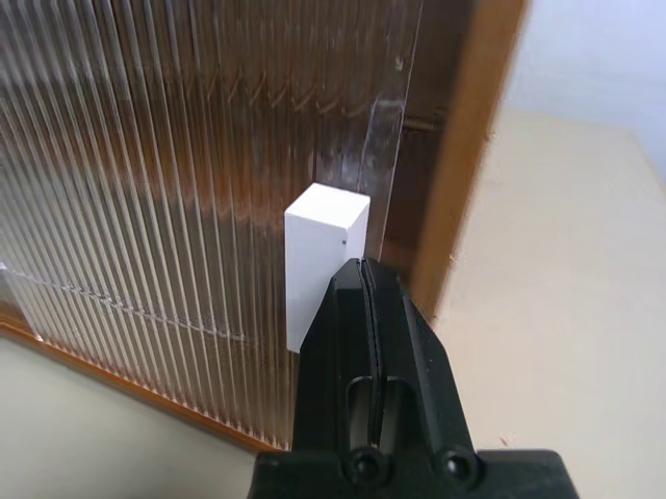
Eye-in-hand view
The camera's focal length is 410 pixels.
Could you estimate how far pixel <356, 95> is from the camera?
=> 0.092 meters.
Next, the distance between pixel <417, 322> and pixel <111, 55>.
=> 0.112 meters.
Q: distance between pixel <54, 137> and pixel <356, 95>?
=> 0.112 meters.
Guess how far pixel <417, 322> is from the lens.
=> 0.078 meters.
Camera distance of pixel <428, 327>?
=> 0.077 meters.
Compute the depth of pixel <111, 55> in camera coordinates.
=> 0.116 meters.
